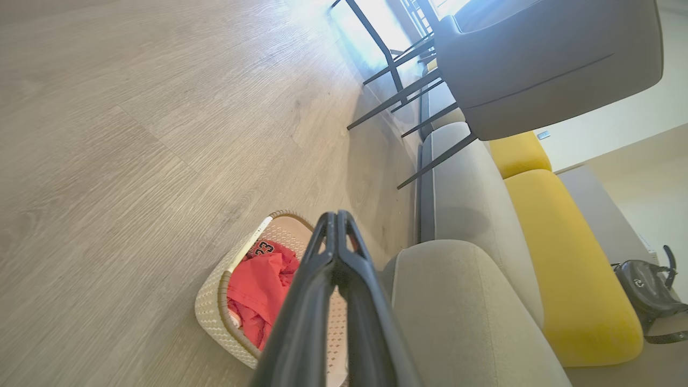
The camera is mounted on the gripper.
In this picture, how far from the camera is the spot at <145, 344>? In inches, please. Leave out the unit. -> 14.5
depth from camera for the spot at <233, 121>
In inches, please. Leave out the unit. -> 26.1
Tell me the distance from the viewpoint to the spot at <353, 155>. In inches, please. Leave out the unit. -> 41.7
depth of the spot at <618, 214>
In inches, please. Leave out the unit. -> 66.5
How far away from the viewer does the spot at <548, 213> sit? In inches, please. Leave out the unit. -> 62.8
